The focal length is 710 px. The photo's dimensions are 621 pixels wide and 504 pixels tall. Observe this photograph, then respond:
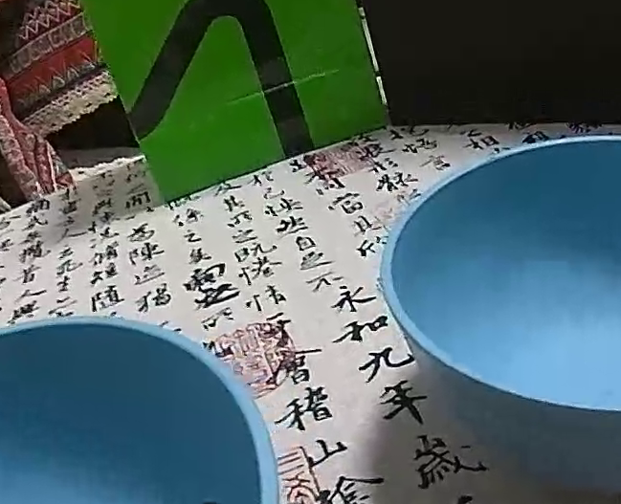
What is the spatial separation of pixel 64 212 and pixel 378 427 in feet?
1.197

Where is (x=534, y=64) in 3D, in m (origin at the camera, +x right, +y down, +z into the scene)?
(0.147, -0.125, 0.441)

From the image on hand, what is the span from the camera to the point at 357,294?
0.348 metres

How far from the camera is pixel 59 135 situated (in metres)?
1.037

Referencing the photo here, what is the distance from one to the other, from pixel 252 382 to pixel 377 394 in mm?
59

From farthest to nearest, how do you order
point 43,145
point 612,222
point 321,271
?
point 43,145 > point 321,271 > point 612,222

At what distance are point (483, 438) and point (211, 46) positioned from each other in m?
0.342

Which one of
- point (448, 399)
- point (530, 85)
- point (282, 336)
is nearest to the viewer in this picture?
point (448, 399)

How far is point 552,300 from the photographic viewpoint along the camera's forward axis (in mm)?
279

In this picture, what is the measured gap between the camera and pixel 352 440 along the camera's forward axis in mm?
266

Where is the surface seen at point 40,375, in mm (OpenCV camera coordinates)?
(-73, 33, 182)

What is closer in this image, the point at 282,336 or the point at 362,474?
the point at 362,474

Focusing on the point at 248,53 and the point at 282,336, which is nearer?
the point at 282,336

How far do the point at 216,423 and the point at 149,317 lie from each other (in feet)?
0.770

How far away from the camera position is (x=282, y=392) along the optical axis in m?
0.300

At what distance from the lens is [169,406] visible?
167 mm

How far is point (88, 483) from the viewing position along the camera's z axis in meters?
0.185

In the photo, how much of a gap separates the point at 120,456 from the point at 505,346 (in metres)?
0.156

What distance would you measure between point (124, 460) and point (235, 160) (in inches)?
13.45

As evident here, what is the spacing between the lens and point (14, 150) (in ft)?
2.669

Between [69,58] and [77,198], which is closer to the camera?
[77,198]

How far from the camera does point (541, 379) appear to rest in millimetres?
261

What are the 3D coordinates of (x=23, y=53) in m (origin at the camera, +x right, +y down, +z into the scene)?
(-0.408, -0.301, 0.952)
